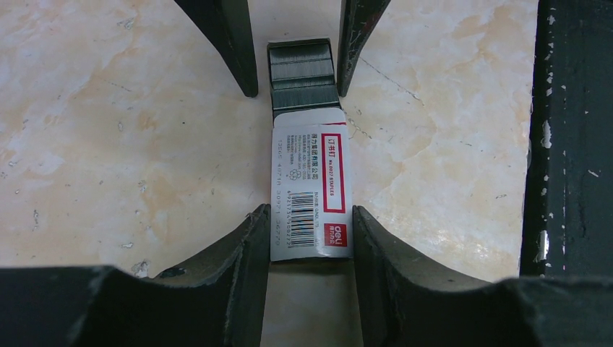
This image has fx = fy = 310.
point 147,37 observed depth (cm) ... 19
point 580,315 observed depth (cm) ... 3
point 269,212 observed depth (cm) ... 14
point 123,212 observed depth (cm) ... 15
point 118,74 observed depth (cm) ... 18
